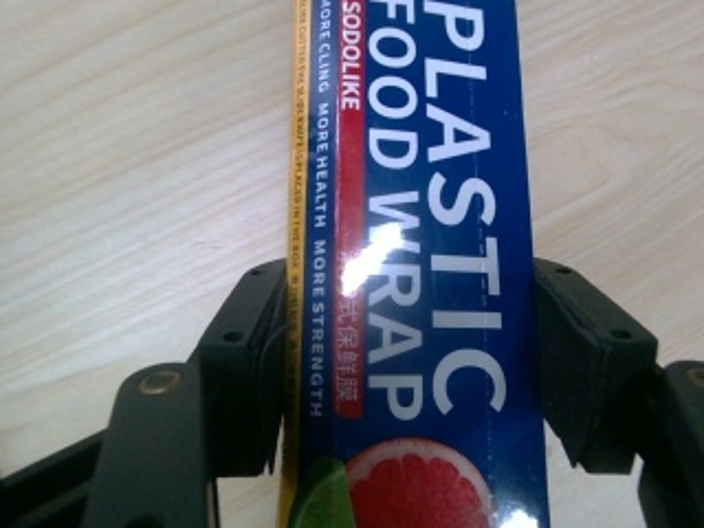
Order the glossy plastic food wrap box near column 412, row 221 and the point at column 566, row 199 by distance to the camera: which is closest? the glossy plastic food wrap box near column 412, row 221
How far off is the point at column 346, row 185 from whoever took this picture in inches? 3.5 inches
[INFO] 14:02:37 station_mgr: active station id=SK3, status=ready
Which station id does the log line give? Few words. Station SK3
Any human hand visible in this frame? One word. No
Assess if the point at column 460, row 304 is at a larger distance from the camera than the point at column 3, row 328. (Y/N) N
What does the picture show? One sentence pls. A black two-jaw gripper has a printed blue carton between its jaws, over a light wood-grain surface.
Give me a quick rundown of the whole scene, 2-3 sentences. A glossy blue box with white lettering sits between two black gripper jaws, with a red strip and a grapefruit picture on its face. Behind it is a pale wood-grain surface. Bright light reflections show on the box.
